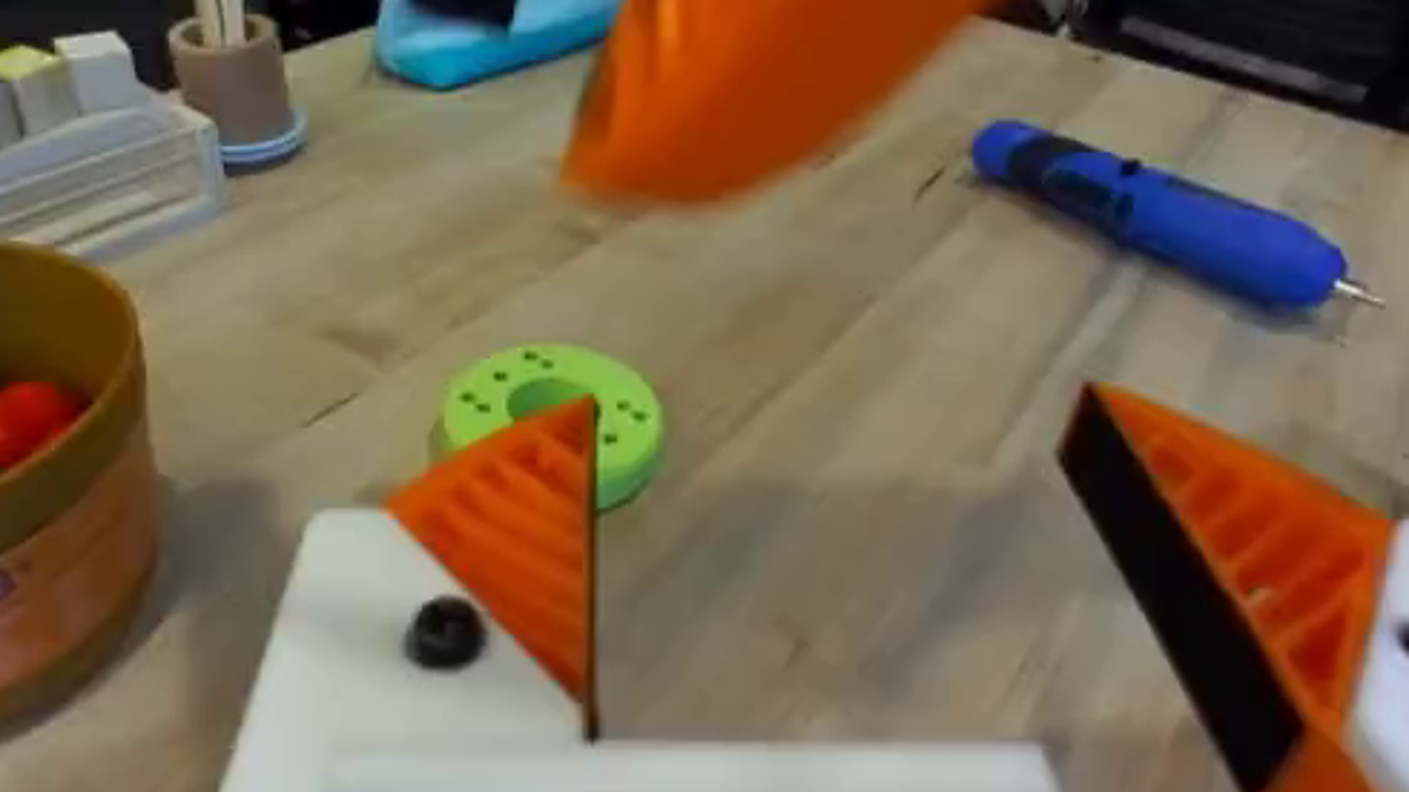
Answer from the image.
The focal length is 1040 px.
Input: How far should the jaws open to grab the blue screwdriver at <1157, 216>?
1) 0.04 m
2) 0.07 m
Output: 1)
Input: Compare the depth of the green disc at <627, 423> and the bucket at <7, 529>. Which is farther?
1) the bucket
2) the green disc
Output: 2)
